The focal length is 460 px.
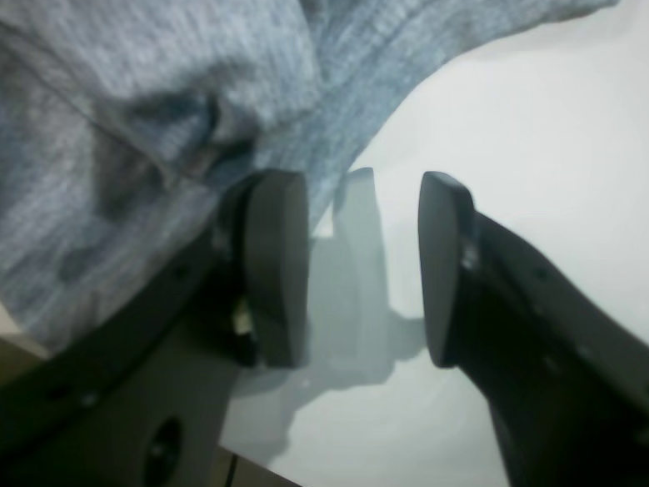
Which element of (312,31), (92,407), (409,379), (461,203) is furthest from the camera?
(409,379)

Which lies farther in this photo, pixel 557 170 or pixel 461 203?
pixel 557 170

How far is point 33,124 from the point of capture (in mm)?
136

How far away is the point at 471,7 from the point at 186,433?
128 mm

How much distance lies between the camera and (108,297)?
0.452 ft

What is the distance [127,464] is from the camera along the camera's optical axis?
0.217 feet

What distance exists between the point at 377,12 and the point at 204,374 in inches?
4.04

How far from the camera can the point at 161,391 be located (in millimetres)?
72

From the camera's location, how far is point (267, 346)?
3.77 inches

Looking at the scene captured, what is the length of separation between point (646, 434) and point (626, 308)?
157 millimetres

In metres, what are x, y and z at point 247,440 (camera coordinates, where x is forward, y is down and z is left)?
(0.193, 0.080, 0.030)

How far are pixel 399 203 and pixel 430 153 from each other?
0.020m

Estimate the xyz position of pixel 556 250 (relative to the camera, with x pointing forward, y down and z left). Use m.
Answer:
(0.163, 0.003, -0.088)

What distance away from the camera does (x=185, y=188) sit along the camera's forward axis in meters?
0.127

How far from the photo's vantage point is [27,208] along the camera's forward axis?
0.429ft

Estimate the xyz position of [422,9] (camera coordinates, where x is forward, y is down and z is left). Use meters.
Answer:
(0.125, -0.066, -0.028)

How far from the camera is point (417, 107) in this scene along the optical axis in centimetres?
14.0

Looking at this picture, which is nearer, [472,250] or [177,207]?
[472,250]

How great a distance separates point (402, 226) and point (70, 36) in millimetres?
104

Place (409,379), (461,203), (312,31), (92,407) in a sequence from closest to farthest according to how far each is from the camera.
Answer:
(92,407) < (461,203) < (312,31) < (409,379)

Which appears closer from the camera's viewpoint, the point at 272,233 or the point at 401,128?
the point at 272,233

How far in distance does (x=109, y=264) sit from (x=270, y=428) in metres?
0.095

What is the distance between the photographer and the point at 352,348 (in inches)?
6.98
